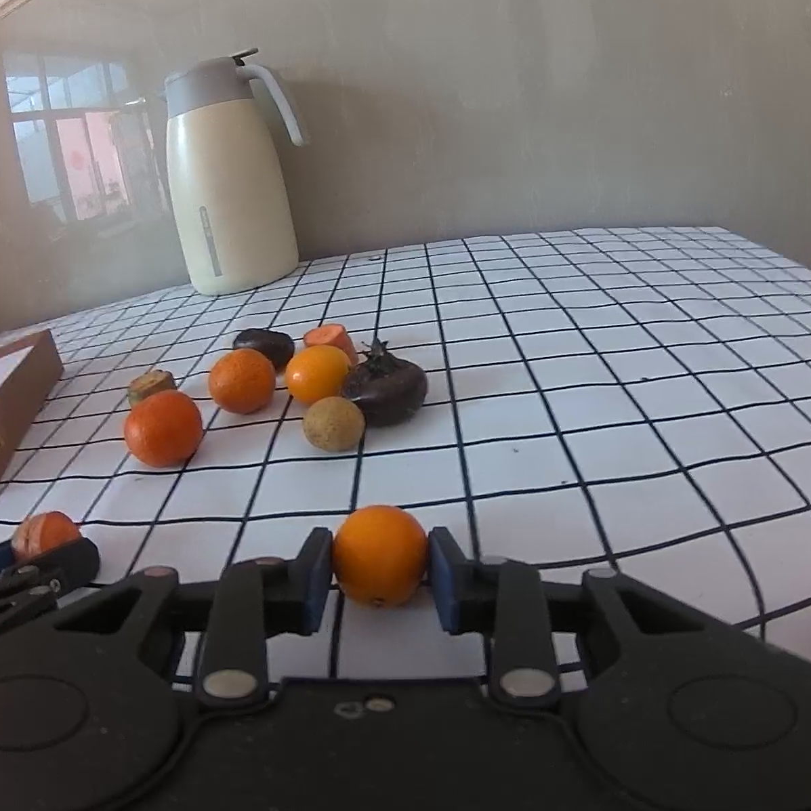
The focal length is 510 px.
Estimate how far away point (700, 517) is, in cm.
16.1
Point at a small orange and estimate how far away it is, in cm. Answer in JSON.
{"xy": [380, 555], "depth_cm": 12.8}
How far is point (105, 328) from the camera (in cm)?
51.8
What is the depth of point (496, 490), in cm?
19.7
